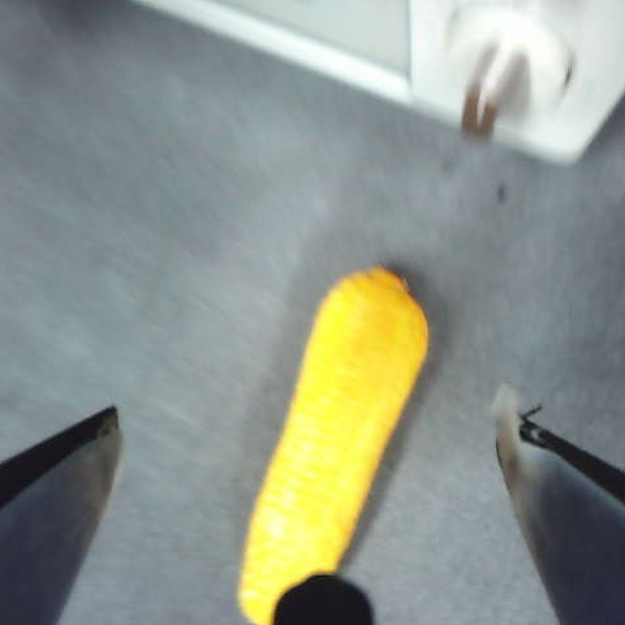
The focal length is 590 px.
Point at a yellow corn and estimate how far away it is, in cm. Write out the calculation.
Location: (369, 339)
Opposite edges: (288, 588), (391, 273)
Size in pixels = √((391 - 288)² + (588 - 273)²) = 331 px
True size ≈ 12.5 cm
Distance from the camera = focal length · true size / size in pixels = 590 · 12.5 / 331 = 22.3 cm
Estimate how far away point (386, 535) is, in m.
0.232
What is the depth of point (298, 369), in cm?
24.5
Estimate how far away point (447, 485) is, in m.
0.231
